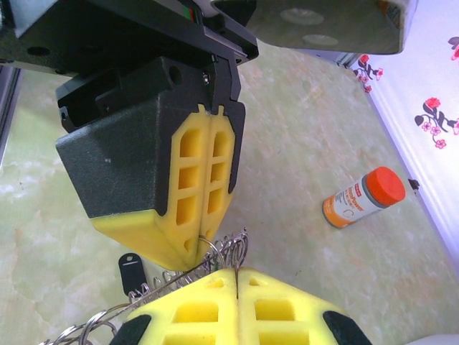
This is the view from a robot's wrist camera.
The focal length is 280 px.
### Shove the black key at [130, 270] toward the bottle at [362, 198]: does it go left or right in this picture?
right

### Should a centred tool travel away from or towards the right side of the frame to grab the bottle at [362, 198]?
towards

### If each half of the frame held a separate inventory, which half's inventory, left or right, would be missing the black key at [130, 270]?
right

